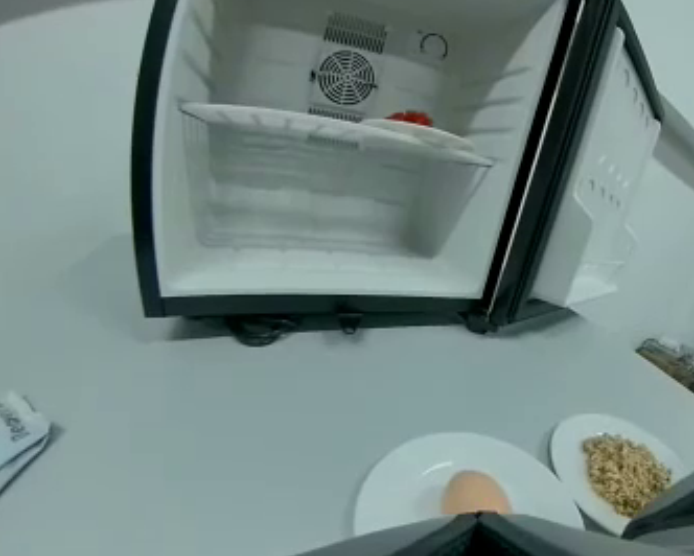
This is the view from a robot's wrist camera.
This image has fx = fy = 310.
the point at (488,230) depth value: 40 cm.
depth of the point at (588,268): 47 cm.
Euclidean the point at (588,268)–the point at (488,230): 26 cm.
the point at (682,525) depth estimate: 5 cm.
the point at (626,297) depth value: 120 cm.
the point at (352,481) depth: 20 cm.
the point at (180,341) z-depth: 37 cm.
